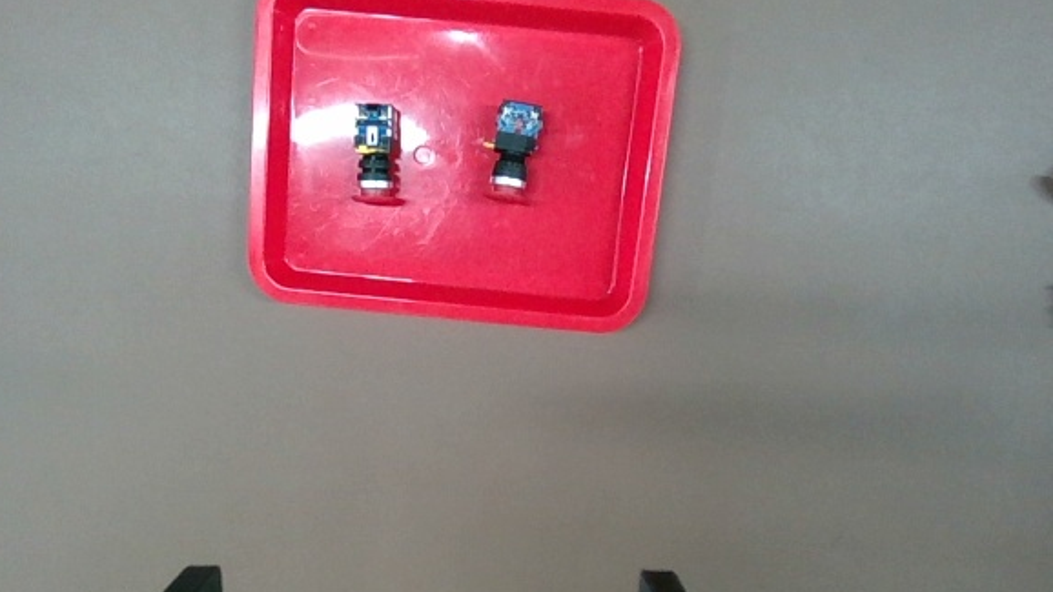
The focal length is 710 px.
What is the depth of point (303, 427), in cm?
64.8
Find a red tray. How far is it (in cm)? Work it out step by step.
Position in the image: (439, 48)
Edges: (253, 129), (663, 169)
Apparent size = √((663 − 253)² + (169 − 129)²) = 412 px
Actual size ≈ 33.2 cm
Distance from the camera = focal length × actual size ÷ apparent size = 710 × 33.2 ÷ 412 = 57.2 cm
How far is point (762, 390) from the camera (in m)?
0.636
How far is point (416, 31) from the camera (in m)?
0.575
